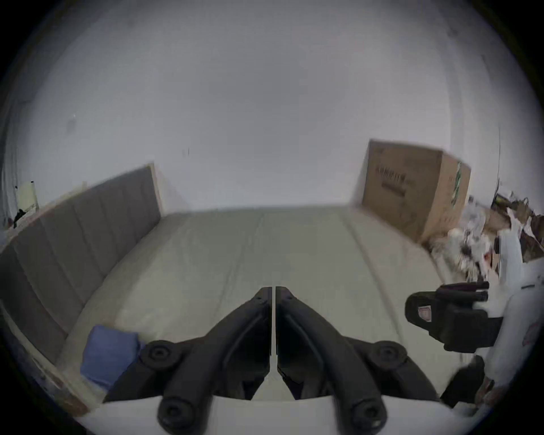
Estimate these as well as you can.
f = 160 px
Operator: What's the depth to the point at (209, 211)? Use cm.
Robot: I'd say 101.3 centimetres.
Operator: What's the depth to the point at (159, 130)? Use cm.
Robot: Around 77.7 centimetres.
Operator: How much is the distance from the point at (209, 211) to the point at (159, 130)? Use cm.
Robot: 66.1 centimetres or so.
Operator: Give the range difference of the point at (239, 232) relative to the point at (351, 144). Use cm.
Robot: Just about -17.0 centimetres.
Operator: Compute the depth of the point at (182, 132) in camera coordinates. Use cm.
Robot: Approximately 81.2 centimetres.
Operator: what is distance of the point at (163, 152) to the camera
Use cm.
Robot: 84.6 centimetres, roughly.
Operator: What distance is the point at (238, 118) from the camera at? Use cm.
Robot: It's 82.1 centimetres away.
